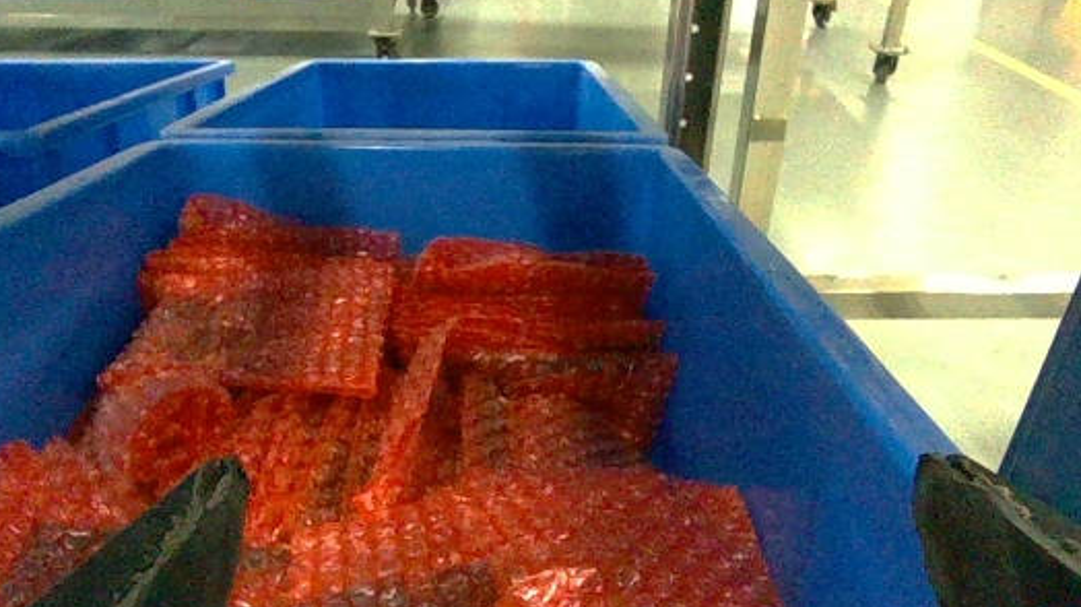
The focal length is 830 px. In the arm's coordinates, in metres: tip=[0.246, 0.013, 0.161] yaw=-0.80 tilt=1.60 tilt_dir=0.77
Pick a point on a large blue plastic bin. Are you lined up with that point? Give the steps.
Large blue plastic bin: pixel (801, 409)
Spot straight below the gripper: below the image
Gap right in the image ≈ 0.084 m
Gap up in the image ≈ 0.138 m
Image right, in the arm's axes = (cos(yaw), sin(yaw)) = (cos(-0.80), sin(-0.80)) = (0.697, -0.717)
Image up, in the arm's axes = (-sin(yaw), cos(yaw)) = (0.717, 0.697)
Move = gap right × image right + gap up × image up = 0.084 × (0.697, -0.717) + 0.138 × (0.717, 0.697) = (0.157, 0.036) m
Target = tip + move = (0.246, 0.013) + (0.157, 0.036) = (0.403, 0.049) m
Length of the move = √(0.157² + 0.036²) = 0.161 m
Lined up (within 0.02 m)? 0.161 ≥ 0.02, so no
